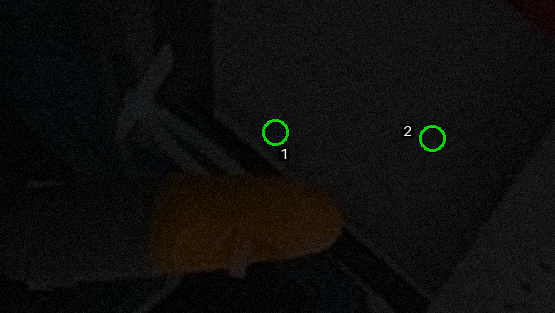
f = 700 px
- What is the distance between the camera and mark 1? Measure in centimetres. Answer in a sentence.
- Mark 1 is at a depth of 56.5 cm.
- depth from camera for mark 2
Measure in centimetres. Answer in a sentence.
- The camera is separated from mark 2 by 41.4 cm.
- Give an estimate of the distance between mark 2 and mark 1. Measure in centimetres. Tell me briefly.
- Straight-line distance, mark 2 to mark 1: 17.7 cm.
